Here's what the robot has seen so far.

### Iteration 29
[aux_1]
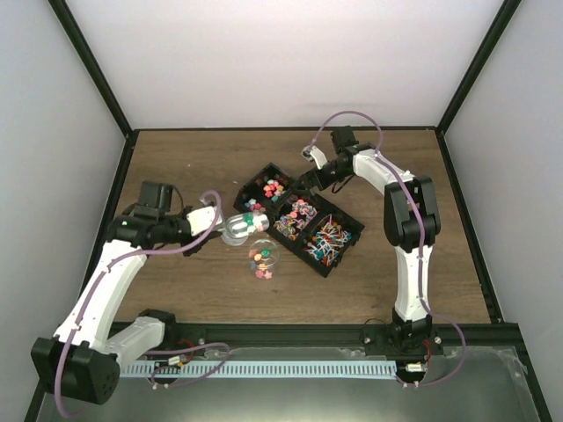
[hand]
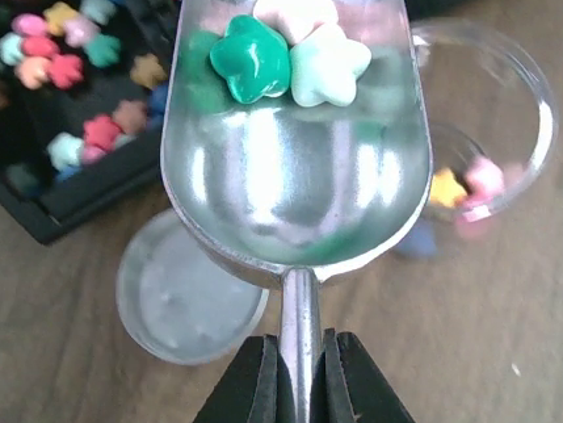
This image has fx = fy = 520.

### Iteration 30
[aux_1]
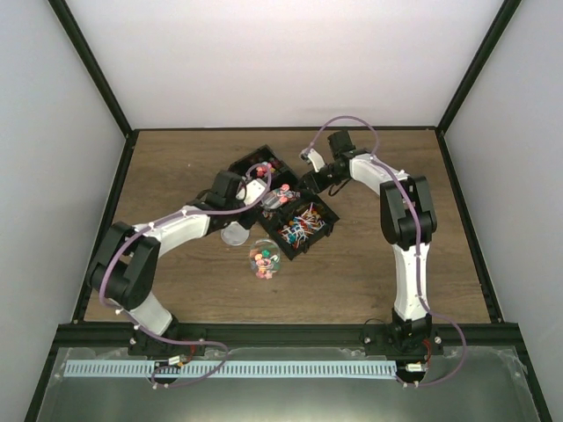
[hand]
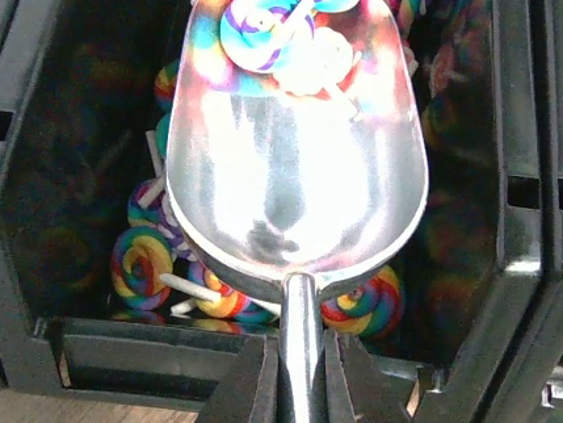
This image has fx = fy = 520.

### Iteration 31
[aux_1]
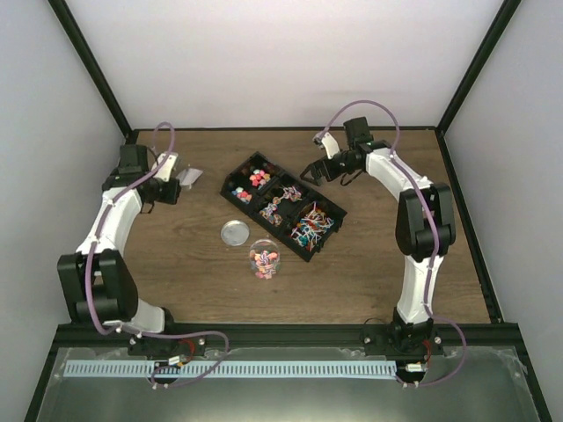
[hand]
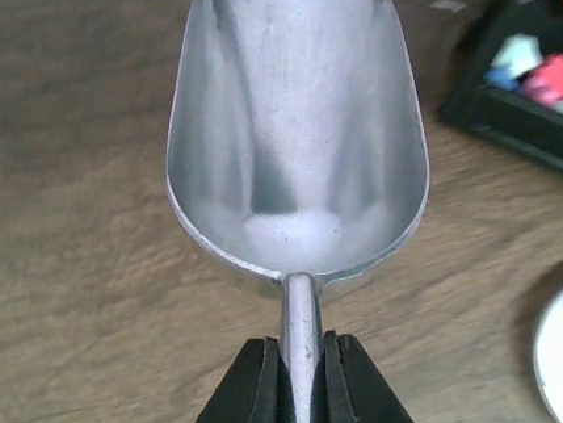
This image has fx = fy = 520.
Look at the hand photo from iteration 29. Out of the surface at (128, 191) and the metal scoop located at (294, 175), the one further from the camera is the surface at (128, 191).
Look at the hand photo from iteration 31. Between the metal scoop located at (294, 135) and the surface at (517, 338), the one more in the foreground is the metal scoop located at (294, 135).
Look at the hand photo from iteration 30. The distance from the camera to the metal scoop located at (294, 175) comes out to 117 mm.
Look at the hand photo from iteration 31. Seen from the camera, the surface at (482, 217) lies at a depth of 255 mm.
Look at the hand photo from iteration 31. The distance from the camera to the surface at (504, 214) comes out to 255 mm.
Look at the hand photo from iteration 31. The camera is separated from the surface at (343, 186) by 116 mm.
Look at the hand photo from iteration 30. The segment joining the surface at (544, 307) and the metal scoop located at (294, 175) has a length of 59 mm.
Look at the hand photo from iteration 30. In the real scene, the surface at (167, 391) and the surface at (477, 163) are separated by 97 mm, point to point.
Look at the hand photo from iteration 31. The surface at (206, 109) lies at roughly 116 mm from the camera.
